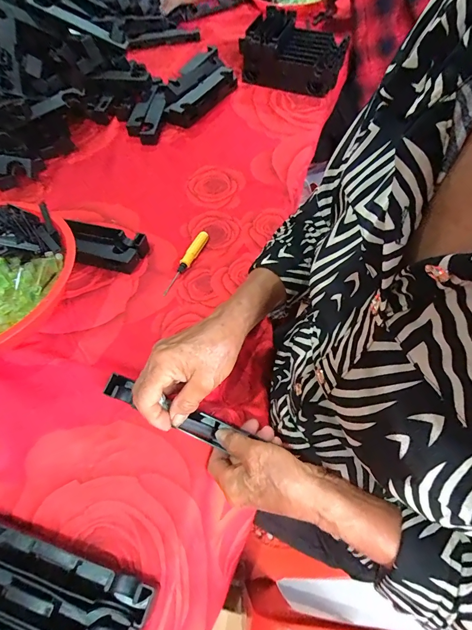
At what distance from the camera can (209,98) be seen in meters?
0.70

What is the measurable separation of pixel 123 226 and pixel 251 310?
1.042 feet

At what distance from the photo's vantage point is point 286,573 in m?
0.44

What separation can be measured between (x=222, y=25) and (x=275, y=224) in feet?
2.55

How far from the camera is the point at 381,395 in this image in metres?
0.20

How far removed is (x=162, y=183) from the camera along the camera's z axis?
591mm

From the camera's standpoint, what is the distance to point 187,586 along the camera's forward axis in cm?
29.7

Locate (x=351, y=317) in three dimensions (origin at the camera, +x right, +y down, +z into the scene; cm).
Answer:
(8.2, 0.2, 23.9)

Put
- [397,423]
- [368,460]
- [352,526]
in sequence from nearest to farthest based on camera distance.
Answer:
[397,423], [368,460], [352,526]

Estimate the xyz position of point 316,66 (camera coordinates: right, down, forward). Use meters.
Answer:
(0.172, -0.531, 0.717)

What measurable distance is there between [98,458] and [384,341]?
291 millimetres

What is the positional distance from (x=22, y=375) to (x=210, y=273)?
0.864 feet

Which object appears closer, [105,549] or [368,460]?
[368,460]

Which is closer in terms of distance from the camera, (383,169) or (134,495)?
(383,169)

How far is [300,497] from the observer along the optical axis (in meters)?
0.25

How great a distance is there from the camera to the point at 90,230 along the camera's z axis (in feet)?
1.63

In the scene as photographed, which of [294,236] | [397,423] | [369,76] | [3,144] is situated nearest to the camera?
[397,423]

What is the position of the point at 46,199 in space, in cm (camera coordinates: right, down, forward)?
(-31.8, -19.3, 56.2)

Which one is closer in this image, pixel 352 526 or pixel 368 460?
pixel 368 460

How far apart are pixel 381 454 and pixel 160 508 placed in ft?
0.71

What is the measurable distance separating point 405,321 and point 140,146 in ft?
2.04

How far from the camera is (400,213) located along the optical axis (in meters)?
0.18

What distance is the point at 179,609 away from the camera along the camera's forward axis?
0.29 meters
